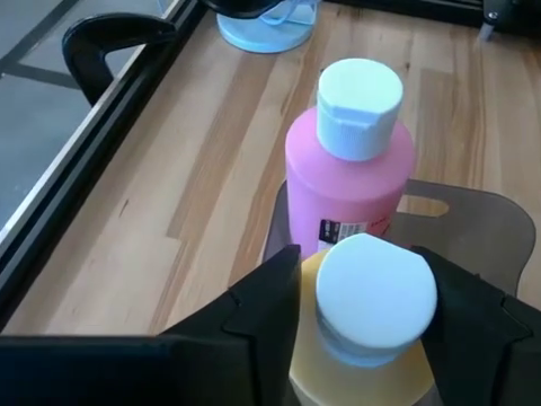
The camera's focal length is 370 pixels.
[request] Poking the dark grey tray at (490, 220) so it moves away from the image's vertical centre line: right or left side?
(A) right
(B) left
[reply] B
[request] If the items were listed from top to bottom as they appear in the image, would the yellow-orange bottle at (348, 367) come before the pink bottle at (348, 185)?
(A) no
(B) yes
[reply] A
